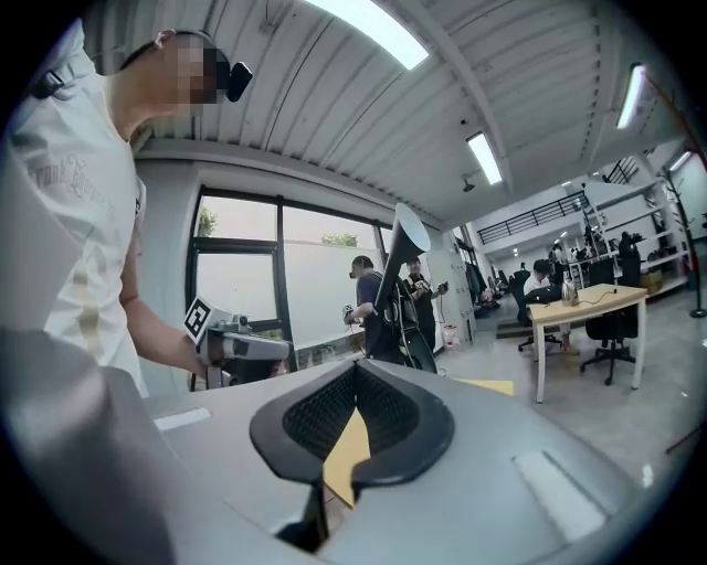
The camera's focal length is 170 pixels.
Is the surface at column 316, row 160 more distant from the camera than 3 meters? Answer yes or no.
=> no
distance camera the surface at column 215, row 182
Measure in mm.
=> 1359 millimeters
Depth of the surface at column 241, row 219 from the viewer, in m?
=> 1.613 meters
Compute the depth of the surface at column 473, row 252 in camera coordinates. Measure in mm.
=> 5991 millimeters
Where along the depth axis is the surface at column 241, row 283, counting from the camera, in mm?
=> 1492 millimeters
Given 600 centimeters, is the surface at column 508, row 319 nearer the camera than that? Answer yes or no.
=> yes
